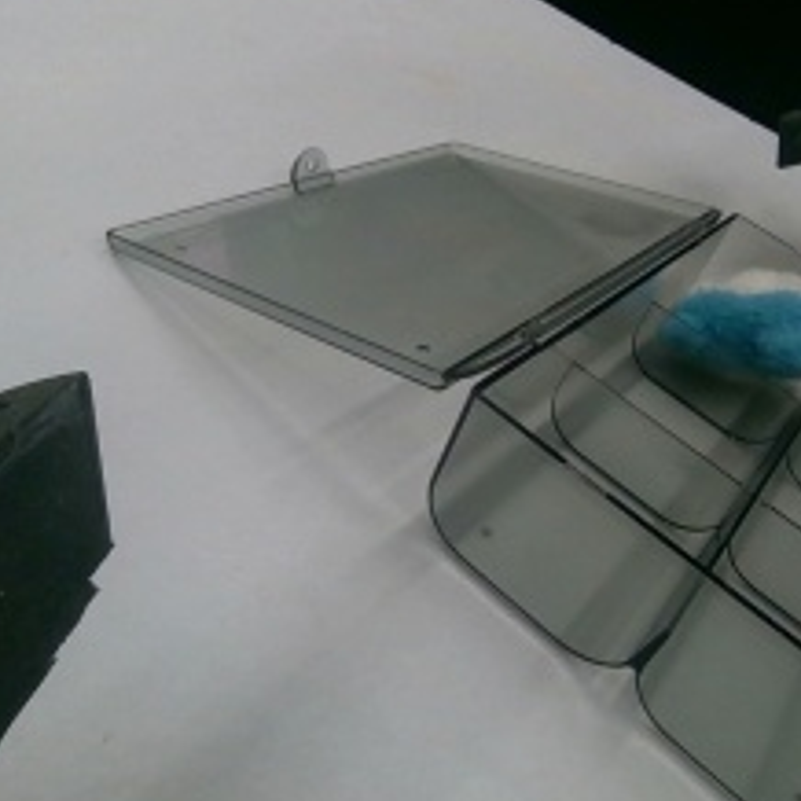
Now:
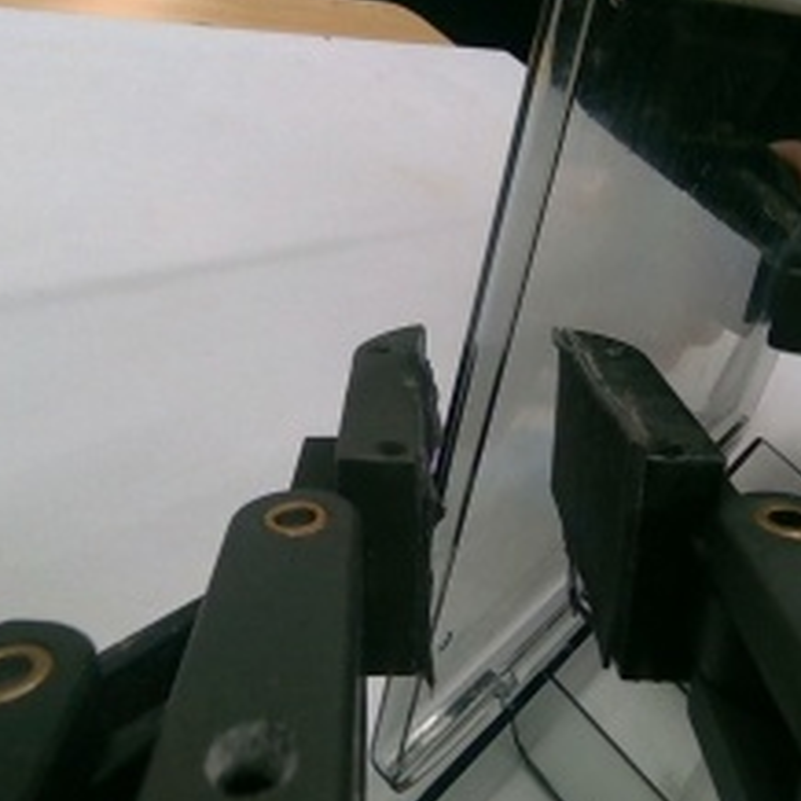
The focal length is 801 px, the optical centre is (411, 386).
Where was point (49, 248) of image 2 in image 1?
[133, 135]
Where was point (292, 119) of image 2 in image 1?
[304, 35]
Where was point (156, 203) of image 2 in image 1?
[207, 101]
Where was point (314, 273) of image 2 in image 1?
[345, 145]
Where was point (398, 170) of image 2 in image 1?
[403, 68]
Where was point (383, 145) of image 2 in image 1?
[387, 50]
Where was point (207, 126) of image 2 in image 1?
[235, 45]
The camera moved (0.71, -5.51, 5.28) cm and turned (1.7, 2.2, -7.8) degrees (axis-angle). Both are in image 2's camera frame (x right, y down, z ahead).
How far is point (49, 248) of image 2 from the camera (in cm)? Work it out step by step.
Same point in image 1: (133, 135)
Lens distortion: small
Without the rotation = (133, 135) rotated by (-1.7, -2.2, 7.8) degrees = (136, 120)
Shift in y = 120 − 248 = -128 px
Pixels from centre = 120 − 386 = -266 px
Depth = (focal length × move down − pixels from centre × move ahead) ÷ shift = (801 × (-5.51) − (-266) × 5.28) ÷ (-128) = (-4413.51 − (-1404.48)) ÷ (-128) = -3009.03 ÷ (-128) = 23.5 cm
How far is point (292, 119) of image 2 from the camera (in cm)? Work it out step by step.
Same point in image 1: (304, 35)
Lens distortion: small
Without the rotation = (304, 35) rotated by (-1.7, -2.2, 7.8) degrees = (321, 48)
Shift in y = 48 − 119 = -71 px
Pixels from centre = 48 − 386 = -338 px
Depth = (focal length × move down − pixels from centre × move ahead) ÷ shift = (801 × (-5.51) − (-338) × 5.28) ÷ (-71) = (-4413.51 − (-1784.64)) ÷ (-71) = -2628.87 ÷ (-71) = 37.0 cm
